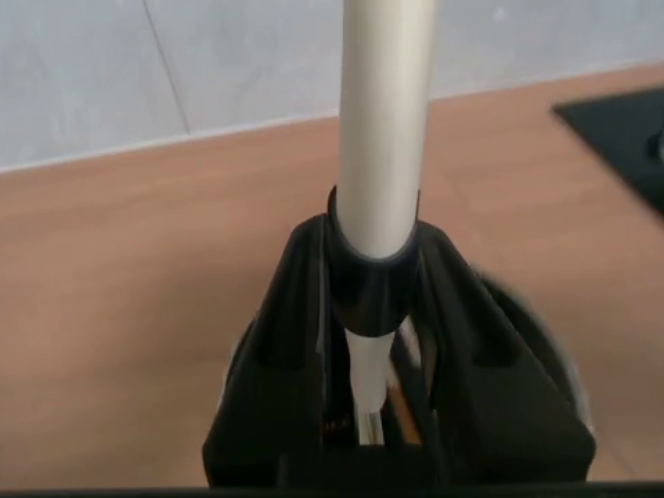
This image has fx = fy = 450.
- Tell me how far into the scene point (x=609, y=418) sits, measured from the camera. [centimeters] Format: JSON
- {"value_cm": 34.7}
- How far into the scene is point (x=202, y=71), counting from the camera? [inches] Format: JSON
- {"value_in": 21.8}
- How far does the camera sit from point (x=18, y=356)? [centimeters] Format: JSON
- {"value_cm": 38.5}
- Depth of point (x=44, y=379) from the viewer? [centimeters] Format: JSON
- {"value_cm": 37.2}
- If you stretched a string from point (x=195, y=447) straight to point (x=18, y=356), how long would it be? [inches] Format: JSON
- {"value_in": 7.3}
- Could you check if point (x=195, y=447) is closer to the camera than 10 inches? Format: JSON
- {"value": false}
